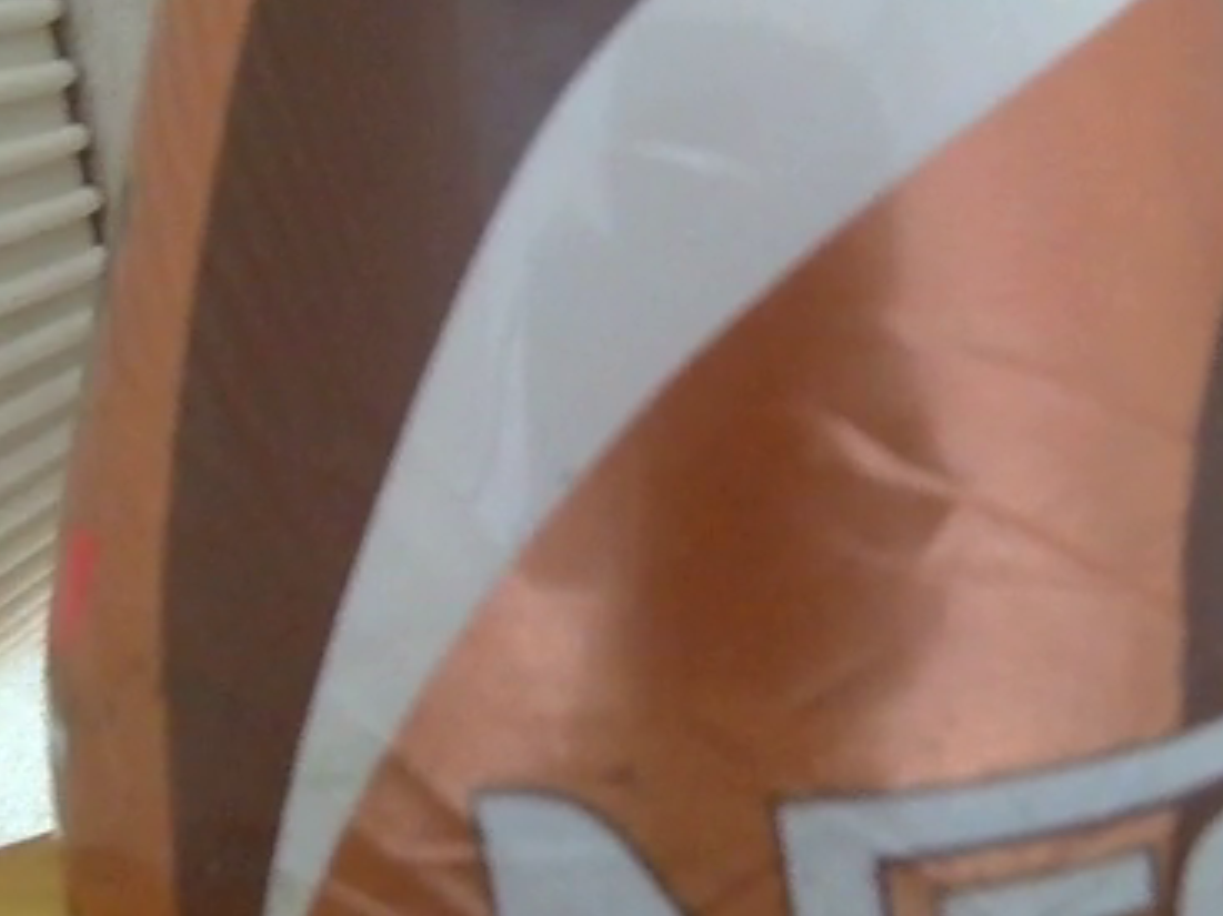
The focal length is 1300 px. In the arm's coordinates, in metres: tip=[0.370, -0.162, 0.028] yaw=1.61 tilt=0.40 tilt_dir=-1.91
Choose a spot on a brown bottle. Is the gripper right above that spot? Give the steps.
Brown bottle: pixel (711, 398)
Spot straight below the gripper: (728, 744)
Offset right in the image: about 0.012 m
Offset up in the image: about 0.044 m
Image right, in the arm's axes = (cos(yaw), sin(yaw)) = (cos(1.61), sin(1.61)) = (-0.039, 0.999)
Image up, in the arm's axes = (-sin(yaw), cos(yaw)) = (-0.999, -0.039)
Move = offset right * image right + offset up * image up = 0.012 * (-0.039, 0.999) + 0.044 * (-0.999, -0.039) = (-0.044, 0.010) m
Goal = tip + move = (0.370, -0.162) + (-0.044, 0.010) = (0.326, -0.152) m
Distance to move = sqrt((-0.044)^2 + 0.010^2) = 0.045 m
Lined up (within 0.02 m)? 0.045 >= 0.02, so no
